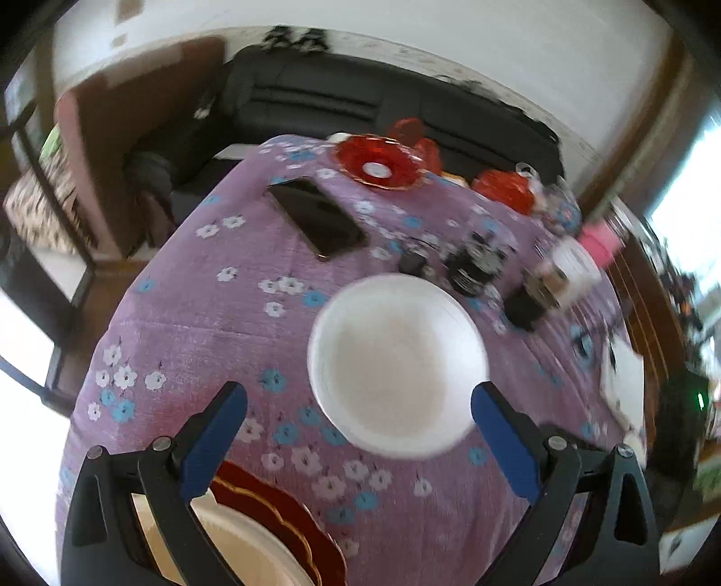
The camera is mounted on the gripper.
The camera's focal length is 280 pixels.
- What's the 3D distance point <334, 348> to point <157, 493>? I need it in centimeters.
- 17.6 cm
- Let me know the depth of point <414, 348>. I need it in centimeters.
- 24.6 cm
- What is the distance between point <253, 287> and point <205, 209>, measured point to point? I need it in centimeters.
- 14.8 cm
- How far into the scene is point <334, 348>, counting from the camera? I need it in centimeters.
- 21.5 cm
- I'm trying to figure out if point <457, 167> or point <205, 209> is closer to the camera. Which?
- point <205, 209>
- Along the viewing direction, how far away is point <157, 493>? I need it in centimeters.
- 4.2 cm
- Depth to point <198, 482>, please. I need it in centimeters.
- 6.1 cm
